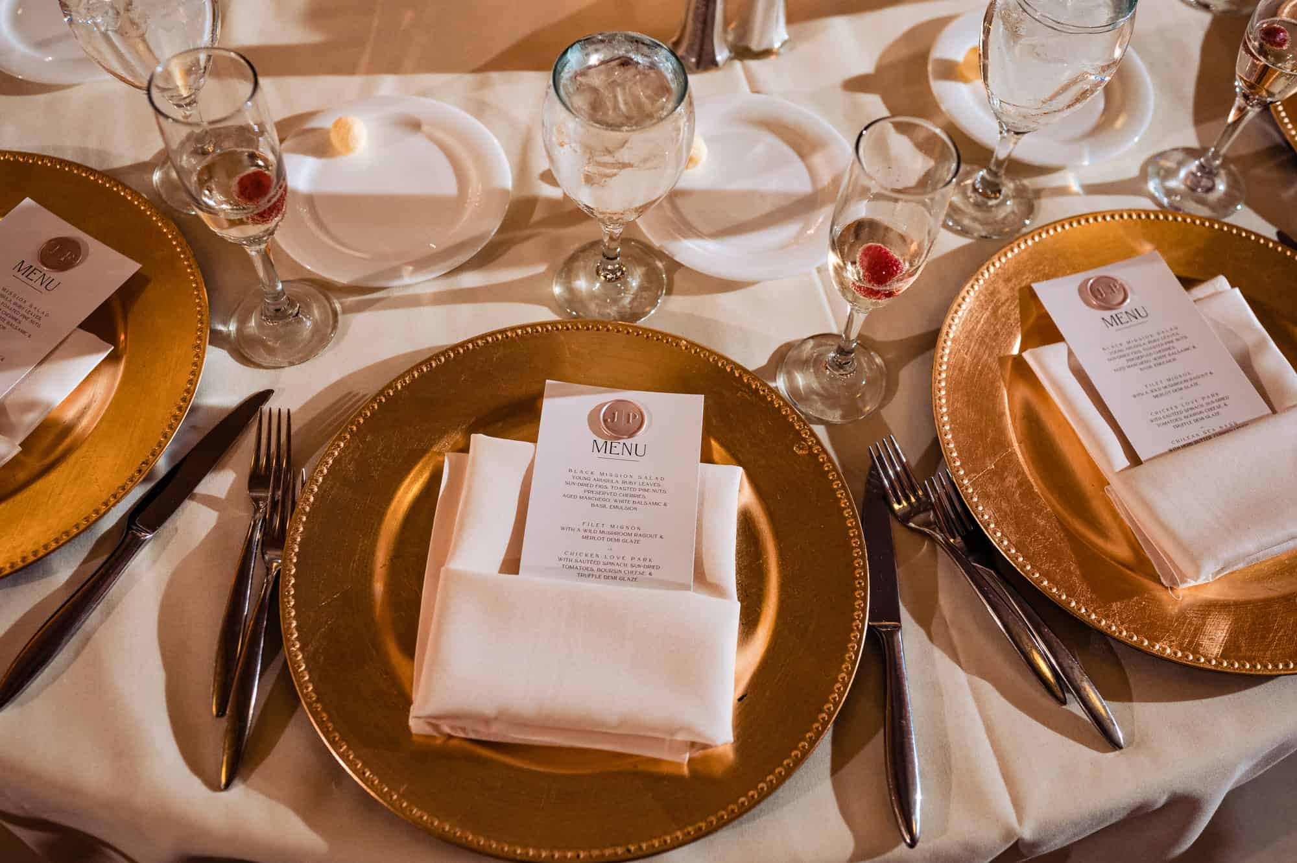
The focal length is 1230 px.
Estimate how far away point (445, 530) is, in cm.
69.5
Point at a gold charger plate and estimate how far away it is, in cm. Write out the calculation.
Position in the image: (385, 591)
Opposite edges: (286, 596), (862, 602)
Size in the image = √((862 − 286)² + (602 − 596)²) = 576 px
Real size ≈ 31.6 cm
Distance = focal length × real size ÷ size in the image = 1230 × 31.6 ÷ 576 = 67.5 cm
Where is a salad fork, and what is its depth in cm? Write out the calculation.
Position in the image: (975, 577)
Opposite edges: (871, 445), (1066, 701)
Size in the image = √((1066 − 871)² + (701 − 445)²) = 322 px
Real size ≈ 19.0 cm
Distance = focal length × real size ÷ size in the image = 1230 × 19.0 ÷ 322 = 72.6 cm
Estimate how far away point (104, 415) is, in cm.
72.7
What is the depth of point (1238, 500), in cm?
71.1
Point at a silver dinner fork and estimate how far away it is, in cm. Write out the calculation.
Position in the image: (262, 609)
Opposite edges: (223, 788), (290, 420)
Size in the image = √((290 − 223)² + (788 − 420)²) = 374 px
Real size ≈ 20.3 cm
Distance = focal length × real size ÷ size in the image = 1230 × 20.3 ÷ 374 = 66.8 cm
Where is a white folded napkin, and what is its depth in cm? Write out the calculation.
Position in the image: (571, 629)
Opposite edges: (425, 582), (731, 681)
Size in the image = √((731 − 425)² + (681 − 582)²) = 322 px
Real size ≈ 17.0 cm
Distance = focal length × real size ÷ size in the image = 1230 × 17.0 ÷ 322 = 64.9 cm
